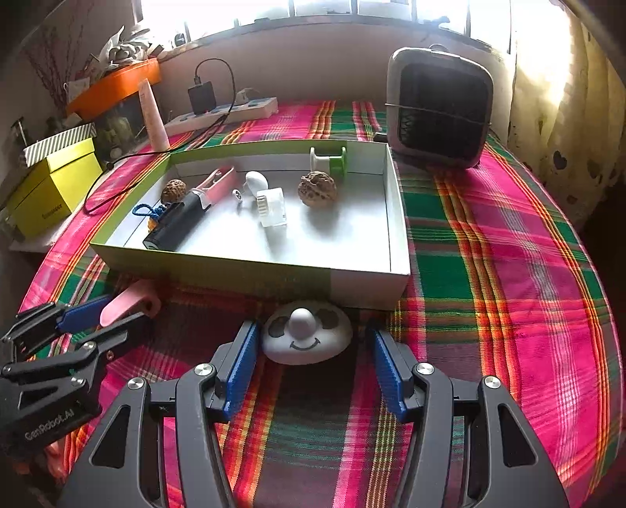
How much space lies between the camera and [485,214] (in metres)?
0.178

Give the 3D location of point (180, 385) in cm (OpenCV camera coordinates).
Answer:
(-4.4, 4.2, 6.5)

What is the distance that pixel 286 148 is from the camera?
21.0 cm

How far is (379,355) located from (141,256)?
154 millimetres

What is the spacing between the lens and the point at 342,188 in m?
0.204

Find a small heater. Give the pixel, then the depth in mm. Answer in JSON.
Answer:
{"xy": [440, 107], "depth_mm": 178}

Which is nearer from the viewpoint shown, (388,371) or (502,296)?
(388,371)

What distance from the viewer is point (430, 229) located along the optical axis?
6.63 inches

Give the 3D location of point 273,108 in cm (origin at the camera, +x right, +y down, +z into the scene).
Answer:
(-7.3, -29.4, 38.9)

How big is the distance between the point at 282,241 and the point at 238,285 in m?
0.050

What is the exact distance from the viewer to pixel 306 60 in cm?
39.5

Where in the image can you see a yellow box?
(51, 187)

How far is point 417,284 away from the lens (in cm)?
14.0

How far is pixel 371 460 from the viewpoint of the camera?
8.1 centimetres

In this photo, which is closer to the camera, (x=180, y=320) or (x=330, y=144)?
(x=180, y=320)

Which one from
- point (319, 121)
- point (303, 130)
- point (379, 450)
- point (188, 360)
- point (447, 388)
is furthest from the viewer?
point (319, 121)

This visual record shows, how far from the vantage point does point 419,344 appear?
0.116m

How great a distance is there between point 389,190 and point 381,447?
174 millimetres

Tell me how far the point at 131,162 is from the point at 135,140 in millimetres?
160
